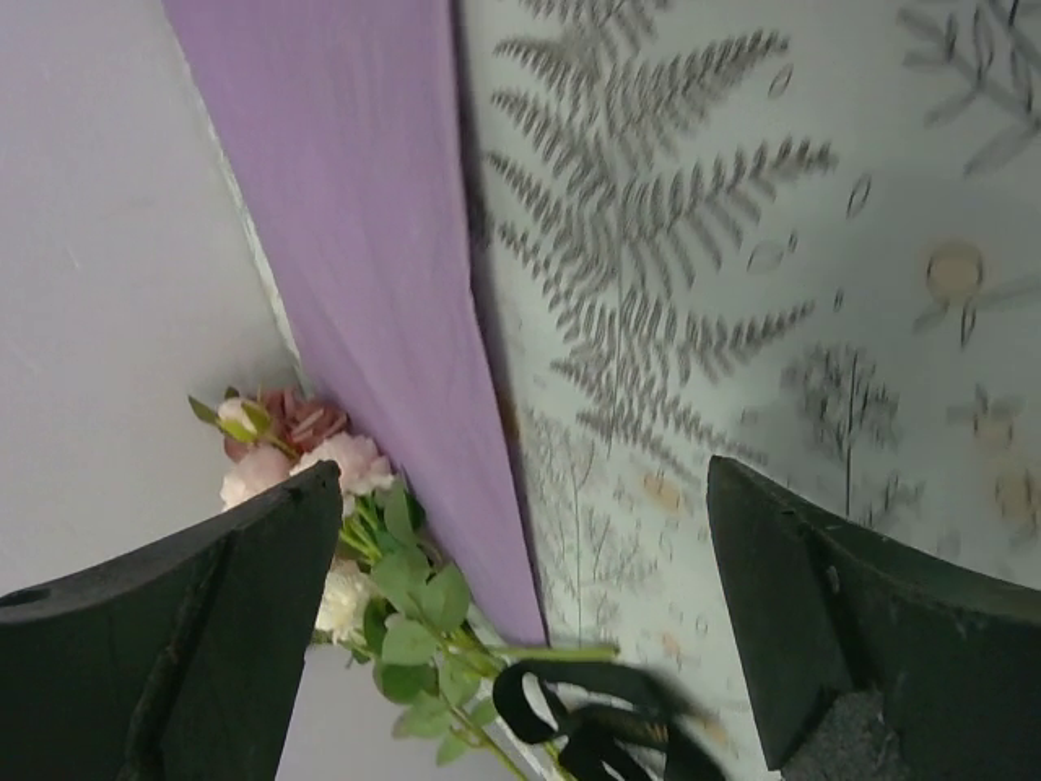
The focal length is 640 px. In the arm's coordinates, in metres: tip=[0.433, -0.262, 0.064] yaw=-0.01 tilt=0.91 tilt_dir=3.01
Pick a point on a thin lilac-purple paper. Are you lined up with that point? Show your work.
Thin lilac-purple paper: pixel (331, 93)
Going straight down, the gripper lands at: (651, 396)
Error right in the picture ≈ -0.155 m
Error up in the picture ≈ 0.037 m
Picture right, in the arm's axes = (cos(yaw), sin(yaw)) = (cos(-0.01), sin(-0.01)) = (1.000, -0.010)
Picture up, in the arm's axes = (-sin(yaw), cos(yaw)) = (0.010, 1.000)
Move = error right * picture right + error up * picture up = -0.155 * (1.000, -0.010) + 0.037 * (0.010, 1.000) = (-0.155, 0.039) m
Target = tip + move = (0.433, -0.262) + (-0.155, 0.039) = (0.278, -0.223) m
Distance to move = sqrt((-0.155)^2 + 0.039^2) = 0.160 m
Lined up (within 0.02 m)? 0.160 >= 0.02, so no
